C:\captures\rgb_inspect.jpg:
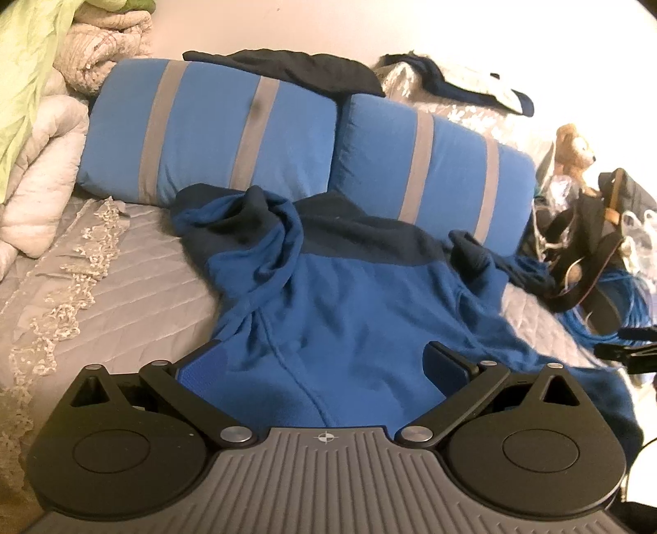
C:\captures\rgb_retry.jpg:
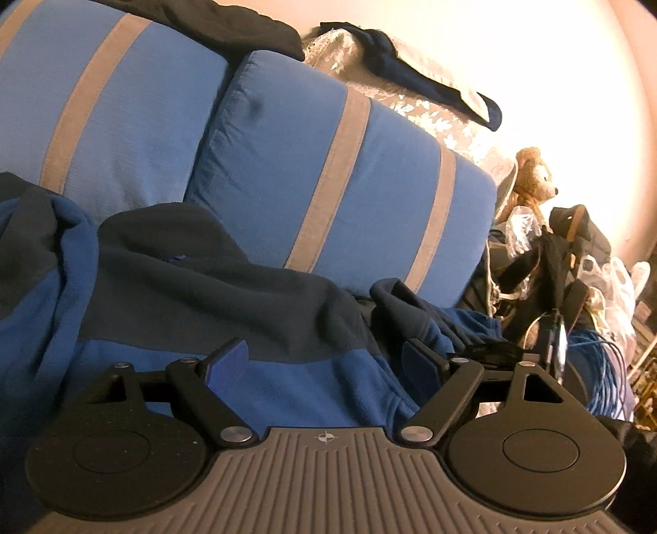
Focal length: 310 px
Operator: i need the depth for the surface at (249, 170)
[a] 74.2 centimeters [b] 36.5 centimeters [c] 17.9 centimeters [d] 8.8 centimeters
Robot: [b]
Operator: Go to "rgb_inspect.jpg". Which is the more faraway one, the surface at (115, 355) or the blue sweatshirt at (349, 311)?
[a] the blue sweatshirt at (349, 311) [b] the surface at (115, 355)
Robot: [a]
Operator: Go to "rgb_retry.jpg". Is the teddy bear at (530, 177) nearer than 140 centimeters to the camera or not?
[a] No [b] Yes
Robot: [b]
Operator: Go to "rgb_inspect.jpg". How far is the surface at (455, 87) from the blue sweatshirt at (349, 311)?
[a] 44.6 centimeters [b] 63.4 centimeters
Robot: [b]
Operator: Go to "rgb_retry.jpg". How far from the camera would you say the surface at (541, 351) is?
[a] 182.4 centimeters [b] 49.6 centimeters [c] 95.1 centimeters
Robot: [b]
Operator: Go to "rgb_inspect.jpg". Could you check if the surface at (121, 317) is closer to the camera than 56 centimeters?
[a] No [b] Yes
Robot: [b]
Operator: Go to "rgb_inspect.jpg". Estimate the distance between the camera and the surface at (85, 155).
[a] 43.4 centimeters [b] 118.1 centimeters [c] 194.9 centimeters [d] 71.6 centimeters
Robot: [a]
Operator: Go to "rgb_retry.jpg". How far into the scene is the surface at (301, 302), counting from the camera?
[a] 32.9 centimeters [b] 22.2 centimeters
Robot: [a]
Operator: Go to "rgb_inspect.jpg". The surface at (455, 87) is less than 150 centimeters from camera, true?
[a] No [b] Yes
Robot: [b]
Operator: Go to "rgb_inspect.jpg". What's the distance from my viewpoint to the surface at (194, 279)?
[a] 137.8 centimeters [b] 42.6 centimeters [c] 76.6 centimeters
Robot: [b]
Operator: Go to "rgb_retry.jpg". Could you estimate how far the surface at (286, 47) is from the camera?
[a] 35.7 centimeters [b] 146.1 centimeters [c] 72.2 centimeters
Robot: [a]
